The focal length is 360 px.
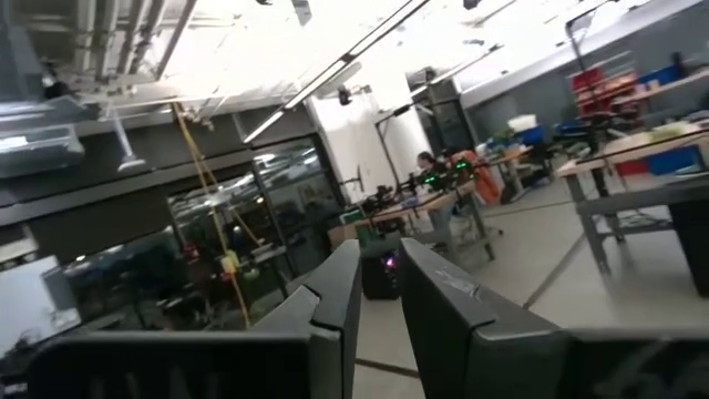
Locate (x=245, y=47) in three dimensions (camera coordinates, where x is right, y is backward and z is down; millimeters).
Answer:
(-1115, -3714, -1569)

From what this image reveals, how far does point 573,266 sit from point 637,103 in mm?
2250

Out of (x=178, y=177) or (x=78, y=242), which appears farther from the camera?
(x=178, y=177)

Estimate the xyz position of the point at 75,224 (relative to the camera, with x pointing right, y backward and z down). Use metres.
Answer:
(-3.041, -3.920, 0.276)

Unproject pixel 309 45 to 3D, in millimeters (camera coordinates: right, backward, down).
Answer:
(-504, -4144, -1760)

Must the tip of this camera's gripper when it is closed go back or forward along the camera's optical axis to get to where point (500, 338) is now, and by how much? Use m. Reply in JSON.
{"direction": "back", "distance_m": 0.053}

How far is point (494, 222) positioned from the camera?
4.626m

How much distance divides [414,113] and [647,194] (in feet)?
11.300

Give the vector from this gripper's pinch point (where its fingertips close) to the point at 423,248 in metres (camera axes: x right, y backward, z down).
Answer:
(0.008, 0.012, -0.005)

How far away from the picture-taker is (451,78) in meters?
5.123

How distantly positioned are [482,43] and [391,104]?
1470 mm

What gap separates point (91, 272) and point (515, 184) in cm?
511.8

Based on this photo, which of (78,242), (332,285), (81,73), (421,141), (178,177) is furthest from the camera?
(421,141)

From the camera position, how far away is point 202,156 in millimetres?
4825

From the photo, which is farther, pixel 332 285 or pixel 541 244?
pixel 541 244

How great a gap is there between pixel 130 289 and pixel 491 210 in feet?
15.032

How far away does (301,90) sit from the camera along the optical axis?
489.9 centimetres

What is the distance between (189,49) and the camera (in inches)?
134.72

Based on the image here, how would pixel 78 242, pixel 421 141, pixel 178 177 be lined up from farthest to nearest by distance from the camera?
pixel 421 141 > pixel 178 177 > pixel 78 242

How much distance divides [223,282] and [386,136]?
9.913 feet

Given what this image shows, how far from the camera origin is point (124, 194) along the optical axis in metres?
4.250

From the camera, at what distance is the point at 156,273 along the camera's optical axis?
4.225 meters

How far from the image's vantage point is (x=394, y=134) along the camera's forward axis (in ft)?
17.523

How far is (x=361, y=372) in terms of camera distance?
233.0 centimetres

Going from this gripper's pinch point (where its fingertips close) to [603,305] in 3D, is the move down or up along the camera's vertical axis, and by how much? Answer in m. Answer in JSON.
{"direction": "down", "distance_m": 0.622}

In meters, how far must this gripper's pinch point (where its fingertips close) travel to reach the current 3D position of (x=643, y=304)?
2.610

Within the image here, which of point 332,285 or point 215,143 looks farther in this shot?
point 215,143
